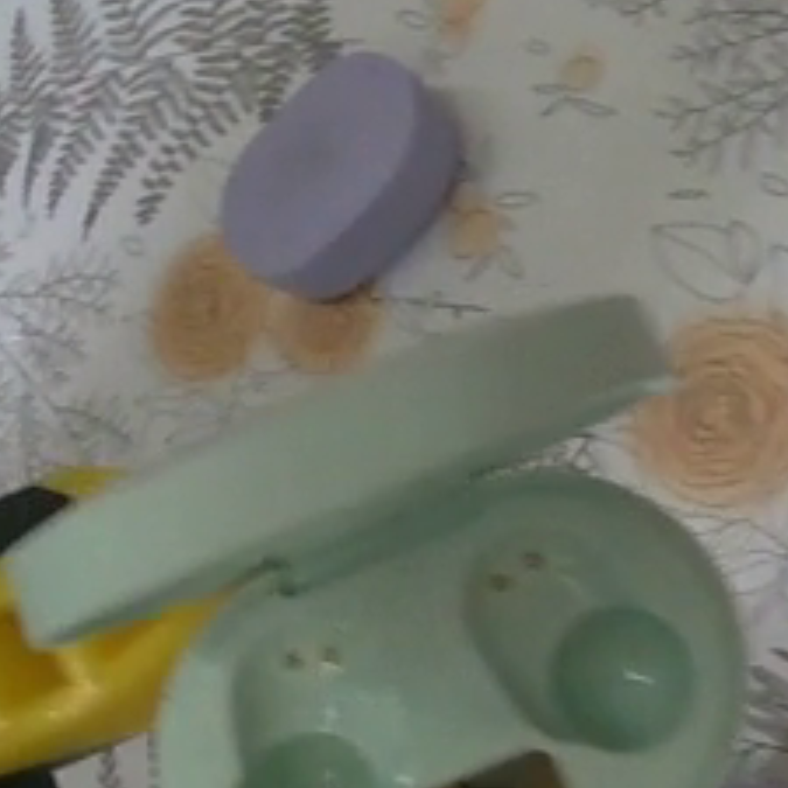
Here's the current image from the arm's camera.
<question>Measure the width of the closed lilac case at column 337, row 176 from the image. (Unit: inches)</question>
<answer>2.2 inches</answer>
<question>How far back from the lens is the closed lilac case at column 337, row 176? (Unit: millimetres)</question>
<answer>307 millimetres</answer>
